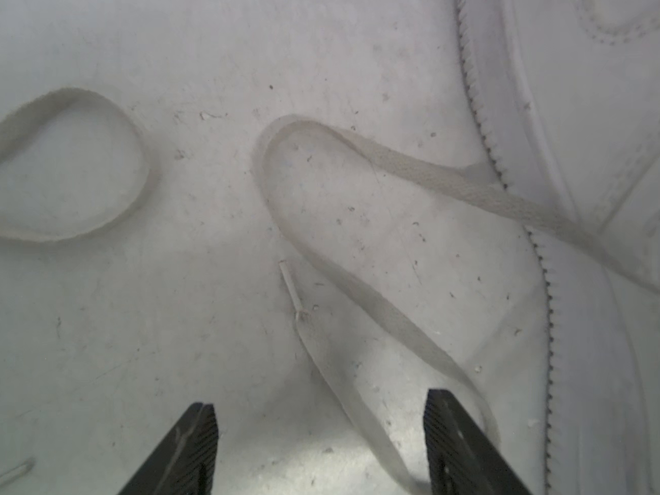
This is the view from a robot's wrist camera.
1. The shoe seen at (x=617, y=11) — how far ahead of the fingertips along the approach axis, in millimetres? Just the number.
31
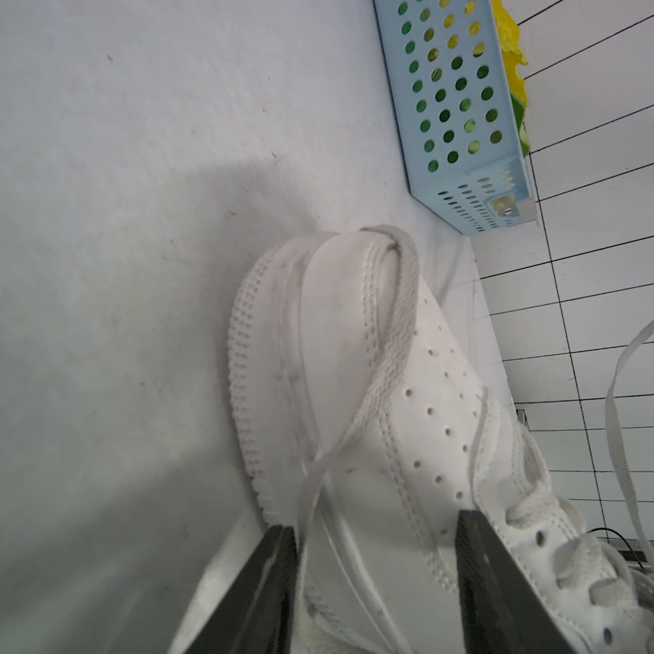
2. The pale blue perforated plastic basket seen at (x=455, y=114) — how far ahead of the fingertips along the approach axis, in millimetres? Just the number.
234
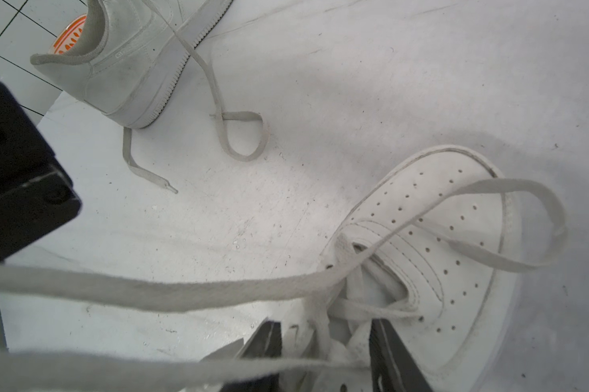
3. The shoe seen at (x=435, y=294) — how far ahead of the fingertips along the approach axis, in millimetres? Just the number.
35
